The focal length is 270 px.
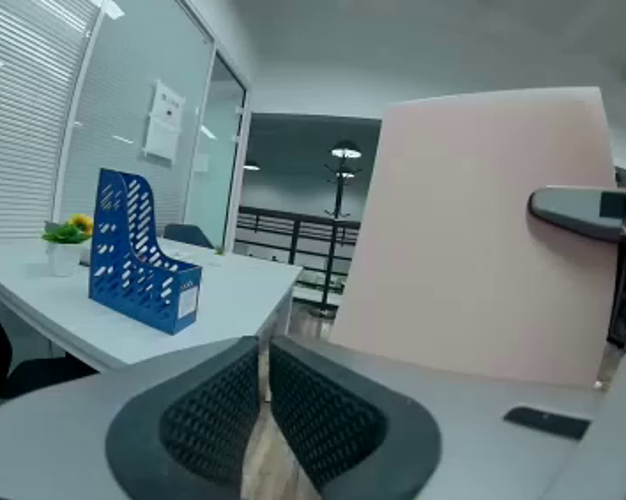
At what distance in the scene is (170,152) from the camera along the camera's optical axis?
5.005ft

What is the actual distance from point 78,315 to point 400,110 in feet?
2.090

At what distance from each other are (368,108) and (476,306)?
293.3 centimetres

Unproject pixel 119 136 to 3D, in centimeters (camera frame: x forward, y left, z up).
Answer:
(106.3, 98.5, 56.8)

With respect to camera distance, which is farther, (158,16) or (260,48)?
(260,48)

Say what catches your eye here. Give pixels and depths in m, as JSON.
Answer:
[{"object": "folder", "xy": [476, 241], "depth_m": 0.205}, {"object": "file holder", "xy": [137, 280], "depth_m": 0.451}]

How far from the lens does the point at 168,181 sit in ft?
5.191

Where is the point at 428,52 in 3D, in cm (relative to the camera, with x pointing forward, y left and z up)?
(249.5, -141.4, 215.9)

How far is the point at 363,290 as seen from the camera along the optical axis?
258 millimetres

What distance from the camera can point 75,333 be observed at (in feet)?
1.147

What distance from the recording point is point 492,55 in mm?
2432

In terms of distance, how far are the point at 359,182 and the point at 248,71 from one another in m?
2.937

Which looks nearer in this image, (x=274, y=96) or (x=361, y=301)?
(x=361, y=301)

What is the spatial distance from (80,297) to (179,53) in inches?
66.76

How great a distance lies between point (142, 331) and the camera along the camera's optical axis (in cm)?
43.5

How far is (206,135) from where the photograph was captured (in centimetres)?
203.9

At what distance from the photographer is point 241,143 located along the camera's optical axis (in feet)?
8.870

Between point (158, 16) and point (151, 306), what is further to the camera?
point (158, 16)
